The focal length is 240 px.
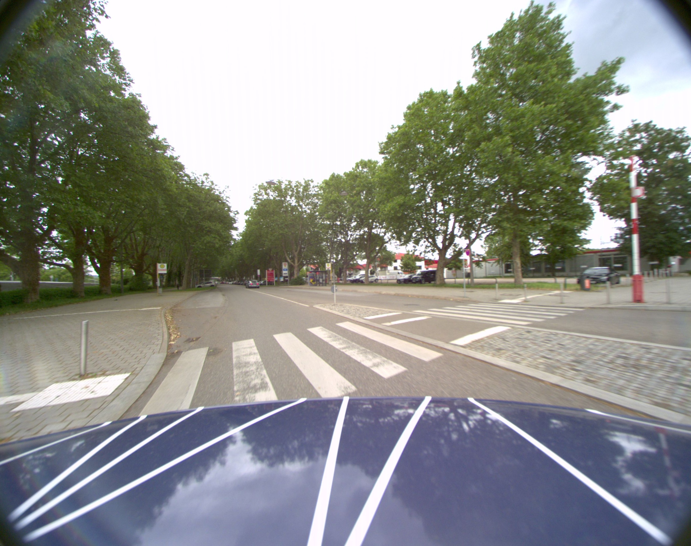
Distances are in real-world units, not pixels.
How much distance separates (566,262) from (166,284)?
285 ft

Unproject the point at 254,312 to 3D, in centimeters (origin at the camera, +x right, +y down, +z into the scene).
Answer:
(-472, 187, 1239)

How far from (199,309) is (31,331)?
7232 mm

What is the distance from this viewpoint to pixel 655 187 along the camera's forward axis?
24.8 m

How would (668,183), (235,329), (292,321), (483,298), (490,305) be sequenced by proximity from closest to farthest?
(235,329) → (292,321) → (490,305) → (483,298) → (668,183)

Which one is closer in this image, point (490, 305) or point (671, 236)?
point (490, 305)

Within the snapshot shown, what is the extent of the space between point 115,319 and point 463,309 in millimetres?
15882

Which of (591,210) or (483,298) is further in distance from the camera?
(591,210)

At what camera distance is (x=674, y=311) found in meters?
8.70

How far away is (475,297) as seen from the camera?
631 inches

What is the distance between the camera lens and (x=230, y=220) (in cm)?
4104

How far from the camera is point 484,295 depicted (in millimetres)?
16995

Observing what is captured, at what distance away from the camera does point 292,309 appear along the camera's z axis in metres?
12.5

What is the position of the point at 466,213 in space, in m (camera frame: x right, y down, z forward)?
(10.30, -5.37, 20.88)

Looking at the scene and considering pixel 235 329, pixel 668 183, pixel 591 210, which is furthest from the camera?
pixel 668 183

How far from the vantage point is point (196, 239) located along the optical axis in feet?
116

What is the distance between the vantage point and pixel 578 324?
7941 millimetres

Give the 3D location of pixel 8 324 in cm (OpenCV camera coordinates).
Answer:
(-1448, 206, 1037)

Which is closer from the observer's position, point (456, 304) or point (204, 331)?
point (204, 331)

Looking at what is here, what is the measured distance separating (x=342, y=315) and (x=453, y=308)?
6.29 meters

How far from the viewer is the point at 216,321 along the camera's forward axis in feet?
34.2

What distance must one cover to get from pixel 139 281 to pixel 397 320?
4787cm

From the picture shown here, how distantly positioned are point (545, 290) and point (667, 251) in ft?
63.0
